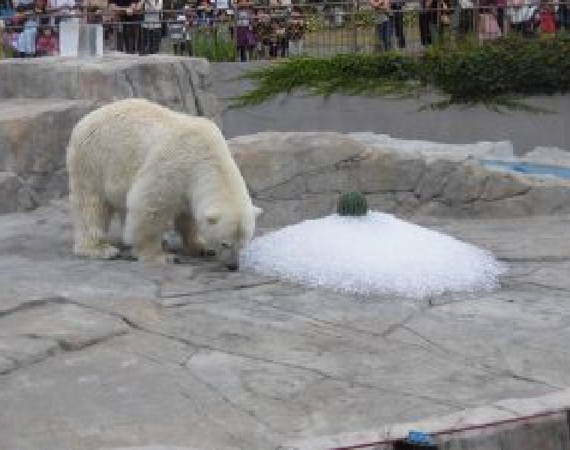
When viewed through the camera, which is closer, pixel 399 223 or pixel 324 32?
pixel 399 223

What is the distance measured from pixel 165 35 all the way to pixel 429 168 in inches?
251

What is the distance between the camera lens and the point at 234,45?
1633 cm

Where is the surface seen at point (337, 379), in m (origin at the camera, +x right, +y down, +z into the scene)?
(0.26, 0.75, 5.62)

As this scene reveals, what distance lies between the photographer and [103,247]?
8.36 metres

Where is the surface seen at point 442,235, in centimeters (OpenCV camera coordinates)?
(112, 8, 816)

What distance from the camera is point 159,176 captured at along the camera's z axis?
25.7 ft

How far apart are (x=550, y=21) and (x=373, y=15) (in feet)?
7.88

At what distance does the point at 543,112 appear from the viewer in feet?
50.1

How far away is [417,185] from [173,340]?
16.1 ft

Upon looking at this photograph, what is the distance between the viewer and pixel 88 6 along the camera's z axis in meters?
15.3

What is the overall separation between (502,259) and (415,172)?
248 cm

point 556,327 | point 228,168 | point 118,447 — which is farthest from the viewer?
point 228,168

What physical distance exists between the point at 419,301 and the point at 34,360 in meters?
2.48

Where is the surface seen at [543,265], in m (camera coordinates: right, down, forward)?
(1.82, 0.28, 8.08)

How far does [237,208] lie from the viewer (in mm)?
7523

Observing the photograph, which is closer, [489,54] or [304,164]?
[304,164]

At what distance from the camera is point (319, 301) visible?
22.9 ft

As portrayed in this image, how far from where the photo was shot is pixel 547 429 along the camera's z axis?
5000 millimetres

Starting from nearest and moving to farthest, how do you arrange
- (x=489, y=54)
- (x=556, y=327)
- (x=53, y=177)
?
(x=556, y=327) → (x=53, y=177) → (x=489, y=54)

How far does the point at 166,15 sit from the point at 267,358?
1058cm

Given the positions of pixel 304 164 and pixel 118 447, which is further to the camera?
pixel 304 164

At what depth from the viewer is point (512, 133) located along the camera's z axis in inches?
605
